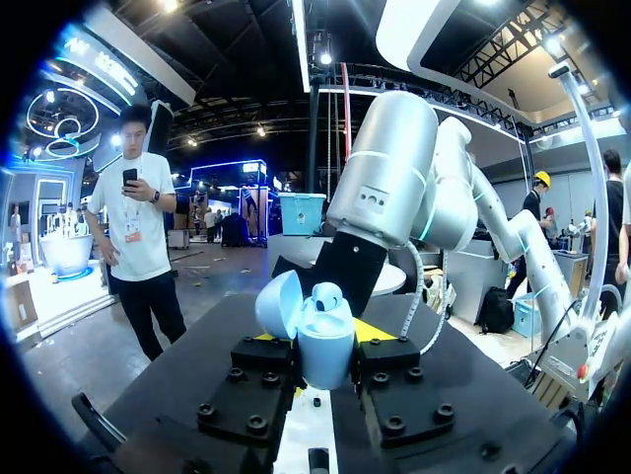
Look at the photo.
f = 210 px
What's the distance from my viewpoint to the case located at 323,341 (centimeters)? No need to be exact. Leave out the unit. 8
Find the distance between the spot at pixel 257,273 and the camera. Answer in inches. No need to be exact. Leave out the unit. 138
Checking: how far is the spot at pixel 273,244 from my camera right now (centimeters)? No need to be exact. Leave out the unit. 149
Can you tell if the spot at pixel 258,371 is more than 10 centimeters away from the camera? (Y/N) N
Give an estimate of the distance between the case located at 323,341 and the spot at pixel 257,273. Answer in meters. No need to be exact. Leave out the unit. 3.65
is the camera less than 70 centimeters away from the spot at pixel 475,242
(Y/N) N
